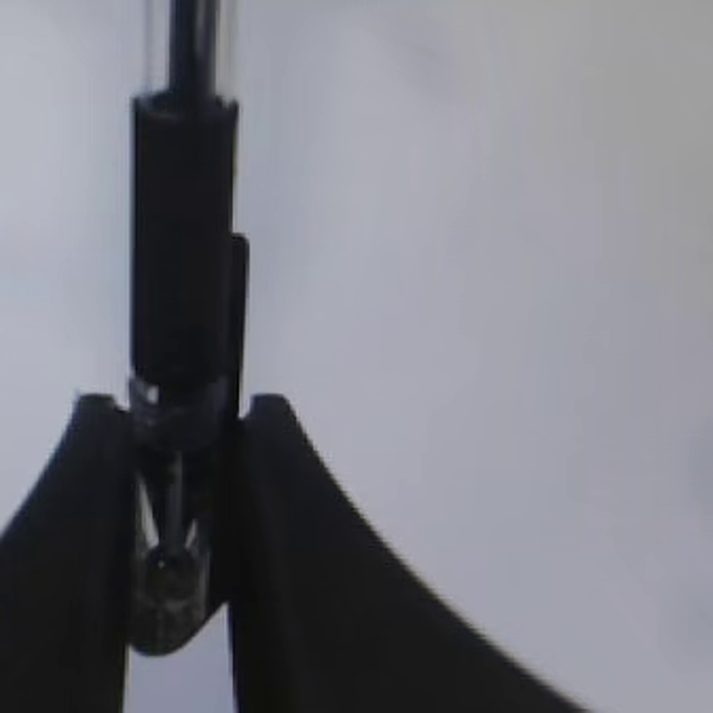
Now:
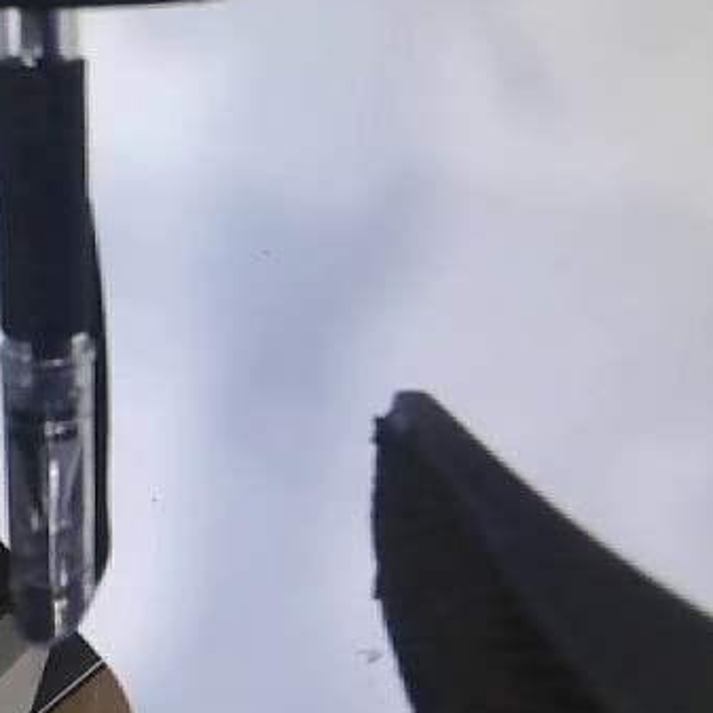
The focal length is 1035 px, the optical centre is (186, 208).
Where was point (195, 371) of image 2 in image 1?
[113, 270]
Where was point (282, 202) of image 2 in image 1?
hidden
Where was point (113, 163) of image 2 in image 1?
[14, 66]
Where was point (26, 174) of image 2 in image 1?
moved
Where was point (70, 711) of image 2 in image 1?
hidden
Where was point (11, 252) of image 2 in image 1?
moved
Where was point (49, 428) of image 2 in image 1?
moved
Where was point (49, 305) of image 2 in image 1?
moved
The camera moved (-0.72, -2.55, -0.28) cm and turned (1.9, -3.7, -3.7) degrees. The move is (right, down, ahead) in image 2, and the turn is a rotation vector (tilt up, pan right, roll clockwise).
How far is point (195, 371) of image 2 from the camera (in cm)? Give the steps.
In image 1: (113, 270)
Lens distortion: small
Corrected for the turn = (113, 270) rotated by (-1.9, 3.7, 3.7) degrees = (175, 302)
Disparity in y = 302 - 371 = -69 px
Pixels from centre = 302 - 208 = 94 px
Depth = (focal length * move down - pixels from centre * move ahead) / disparity = (1035 * (-2.55) - 94 * (-0.28)) / (-69) = (-2639.25 - (-26.32)) / (-69) = -2612.93 / (-69) = 37.9 cm
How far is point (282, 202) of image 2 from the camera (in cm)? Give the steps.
In image 1: hidden, so can't triangulate
Estimated depth: about 37.7 cm
